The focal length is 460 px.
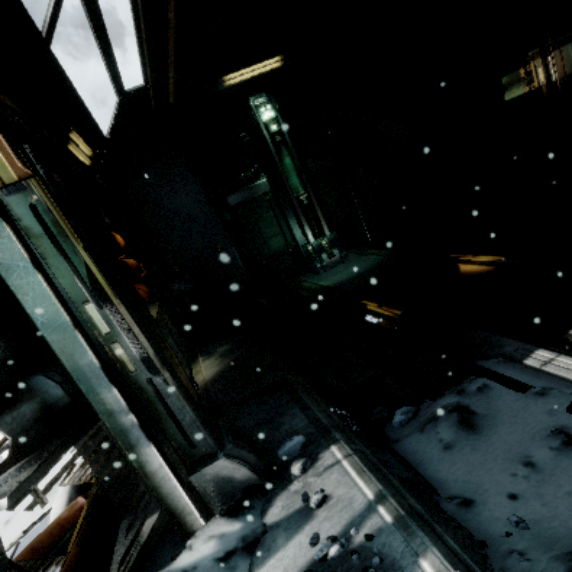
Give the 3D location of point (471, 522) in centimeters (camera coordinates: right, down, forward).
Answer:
(96, 123, 217)

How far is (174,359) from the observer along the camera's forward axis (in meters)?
4.12

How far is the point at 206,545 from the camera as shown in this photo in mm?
2367

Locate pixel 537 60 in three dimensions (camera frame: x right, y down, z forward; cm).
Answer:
(480, -421, 897)

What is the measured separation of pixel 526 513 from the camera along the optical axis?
2107 millimetres

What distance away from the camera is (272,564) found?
2138 millimetres

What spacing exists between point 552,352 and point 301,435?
215 centimetres

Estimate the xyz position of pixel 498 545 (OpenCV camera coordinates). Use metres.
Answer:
(1.01, 1.23, 1.95)

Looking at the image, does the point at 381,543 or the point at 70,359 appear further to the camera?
the point at 70,359

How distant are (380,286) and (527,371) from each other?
442cm

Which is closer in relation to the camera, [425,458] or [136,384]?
[136,384]

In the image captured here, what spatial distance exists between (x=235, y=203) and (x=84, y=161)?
17.8 ft

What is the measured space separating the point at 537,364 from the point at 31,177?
3485 mm

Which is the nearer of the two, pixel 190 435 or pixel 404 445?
pixel 190 435

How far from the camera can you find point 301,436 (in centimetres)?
305

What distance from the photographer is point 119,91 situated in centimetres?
720

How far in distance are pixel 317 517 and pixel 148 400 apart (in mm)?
1105

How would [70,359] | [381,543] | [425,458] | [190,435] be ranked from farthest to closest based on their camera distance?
[425,458] → [190,435] → [70,359] → [381,543]

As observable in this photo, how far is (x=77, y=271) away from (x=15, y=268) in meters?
0.30

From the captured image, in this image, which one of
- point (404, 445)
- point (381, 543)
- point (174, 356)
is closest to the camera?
point (381, 543)

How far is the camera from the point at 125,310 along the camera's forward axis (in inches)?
94.4

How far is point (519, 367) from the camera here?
3612mm

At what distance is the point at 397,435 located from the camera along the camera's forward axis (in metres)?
3.37
